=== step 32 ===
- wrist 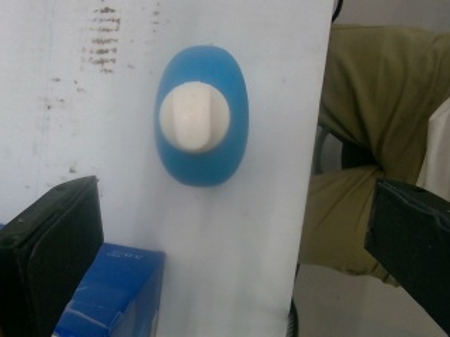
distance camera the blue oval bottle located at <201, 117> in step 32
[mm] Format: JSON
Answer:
{"result_mm": 130}
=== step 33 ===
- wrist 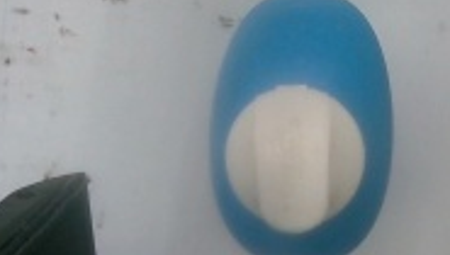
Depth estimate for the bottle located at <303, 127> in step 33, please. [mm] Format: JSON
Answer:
{"result_mm": 116}
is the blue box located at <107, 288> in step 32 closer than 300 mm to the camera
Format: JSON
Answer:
{"result": true}
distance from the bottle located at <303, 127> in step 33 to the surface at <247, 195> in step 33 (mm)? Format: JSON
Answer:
{"result_mm": 20}
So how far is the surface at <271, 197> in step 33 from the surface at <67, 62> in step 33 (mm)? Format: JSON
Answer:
{"result_mm": 248}
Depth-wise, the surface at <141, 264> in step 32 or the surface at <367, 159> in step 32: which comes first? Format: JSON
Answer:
{"result": "surface at <141, 264> in step 32"}
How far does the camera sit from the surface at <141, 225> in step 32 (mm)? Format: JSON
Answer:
{"result_mm": 330}
